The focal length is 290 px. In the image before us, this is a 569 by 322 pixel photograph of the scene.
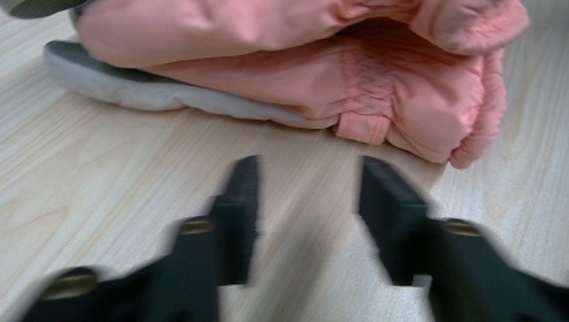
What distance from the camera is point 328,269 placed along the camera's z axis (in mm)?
124

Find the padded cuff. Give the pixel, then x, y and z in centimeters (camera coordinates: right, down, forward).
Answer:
[431,101], at (6.6, -2.7, 13.1)

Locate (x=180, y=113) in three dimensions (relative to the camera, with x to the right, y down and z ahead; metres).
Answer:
(-0.056, -0.026, 0.158)

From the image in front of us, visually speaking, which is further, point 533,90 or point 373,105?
point 533,90

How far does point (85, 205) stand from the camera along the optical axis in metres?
0.13

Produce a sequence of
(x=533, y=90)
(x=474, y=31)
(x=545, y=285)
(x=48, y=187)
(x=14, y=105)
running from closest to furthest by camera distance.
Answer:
1. (x=545, y=285)
2. (x=474, y=31)
3. (x=48, y=187)
4. (x=14, y=105)
5. (x=533, y=90)

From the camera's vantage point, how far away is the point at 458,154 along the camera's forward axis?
14.0 centimetres

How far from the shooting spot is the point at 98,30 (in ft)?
0.41

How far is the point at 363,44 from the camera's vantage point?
0.14 m

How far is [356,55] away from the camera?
0.14 m

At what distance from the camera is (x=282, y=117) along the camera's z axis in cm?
14.9

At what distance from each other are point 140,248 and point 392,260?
102mm

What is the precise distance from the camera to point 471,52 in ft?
0.38

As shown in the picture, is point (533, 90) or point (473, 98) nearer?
point (473, 98)

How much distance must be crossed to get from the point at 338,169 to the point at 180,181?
0.08 meters

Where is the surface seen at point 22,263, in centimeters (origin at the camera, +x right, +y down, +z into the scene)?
(-10.7, 4.2, 11.8)

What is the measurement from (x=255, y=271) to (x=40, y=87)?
15.6 centimetres

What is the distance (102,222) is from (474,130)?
171 millimetres
